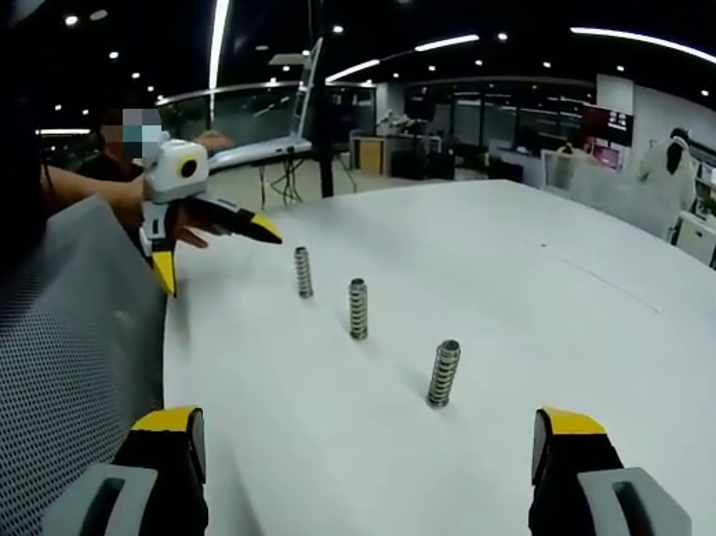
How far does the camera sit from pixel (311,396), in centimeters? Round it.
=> It's about 21cm away.
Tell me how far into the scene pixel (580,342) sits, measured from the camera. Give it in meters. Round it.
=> Somewhere near 0.24m.
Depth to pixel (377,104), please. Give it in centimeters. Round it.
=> Depth: 553cm.
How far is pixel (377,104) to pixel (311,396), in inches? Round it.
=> Close to 254in.
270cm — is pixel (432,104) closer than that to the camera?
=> No
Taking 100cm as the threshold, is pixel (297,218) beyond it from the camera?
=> No
